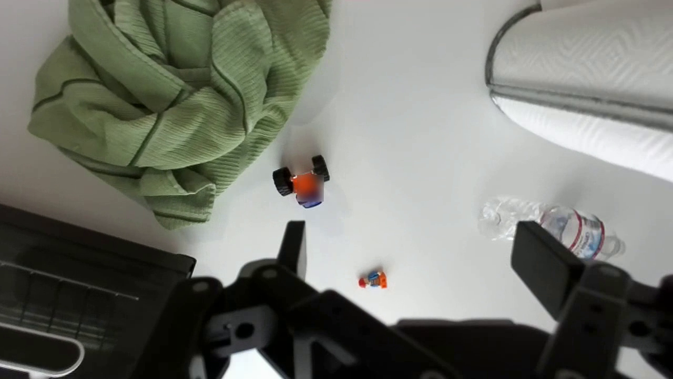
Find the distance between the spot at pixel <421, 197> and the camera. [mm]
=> 468 mm.
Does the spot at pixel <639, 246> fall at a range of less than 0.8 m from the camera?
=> Yep.
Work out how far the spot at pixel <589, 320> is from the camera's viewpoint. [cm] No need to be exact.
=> 9 cm.
